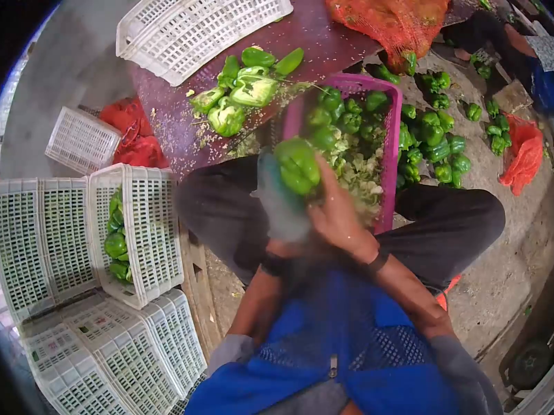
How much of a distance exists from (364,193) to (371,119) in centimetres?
28.4

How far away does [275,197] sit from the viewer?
33.9 cm

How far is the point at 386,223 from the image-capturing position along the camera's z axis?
57.4 cm

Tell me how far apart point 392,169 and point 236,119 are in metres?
0.46

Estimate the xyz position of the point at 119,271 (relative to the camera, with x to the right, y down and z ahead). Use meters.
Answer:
(-0.724, 0.269, 0.737)

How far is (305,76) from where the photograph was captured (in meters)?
0.51

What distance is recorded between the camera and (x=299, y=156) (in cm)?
32.9

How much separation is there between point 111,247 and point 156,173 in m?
0.37

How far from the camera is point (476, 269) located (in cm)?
70.2

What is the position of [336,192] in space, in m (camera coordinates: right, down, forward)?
(0.095, -0.024, 0.333)

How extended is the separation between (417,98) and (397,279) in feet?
3.00

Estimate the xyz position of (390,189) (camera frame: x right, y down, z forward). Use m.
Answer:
(0.332, -0.057, 0.563)

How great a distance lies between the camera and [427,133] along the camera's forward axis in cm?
64.5

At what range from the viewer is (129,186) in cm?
58.4

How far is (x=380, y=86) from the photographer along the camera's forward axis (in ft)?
1.83

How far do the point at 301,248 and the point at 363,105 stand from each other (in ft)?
2.00

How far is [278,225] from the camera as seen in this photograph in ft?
1.16

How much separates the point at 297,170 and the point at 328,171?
0.06 meters
